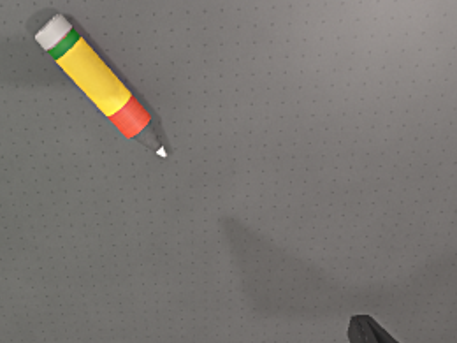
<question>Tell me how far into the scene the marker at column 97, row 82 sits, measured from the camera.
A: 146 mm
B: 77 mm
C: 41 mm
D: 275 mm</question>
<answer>D</answer>
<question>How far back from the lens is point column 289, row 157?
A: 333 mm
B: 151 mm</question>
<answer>A</answer>
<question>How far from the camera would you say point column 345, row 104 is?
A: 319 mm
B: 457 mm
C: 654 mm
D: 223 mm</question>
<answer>A</answer>
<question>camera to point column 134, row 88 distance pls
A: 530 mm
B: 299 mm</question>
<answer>B</answer>
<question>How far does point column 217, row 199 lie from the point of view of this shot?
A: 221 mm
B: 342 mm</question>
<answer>B</answer>
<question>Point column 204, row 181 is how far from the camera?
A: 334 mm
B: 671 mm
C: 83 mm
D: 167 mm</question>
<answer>A</answer>
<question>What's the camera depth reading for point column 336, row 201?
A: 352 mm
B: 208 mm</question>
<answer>A</answer>
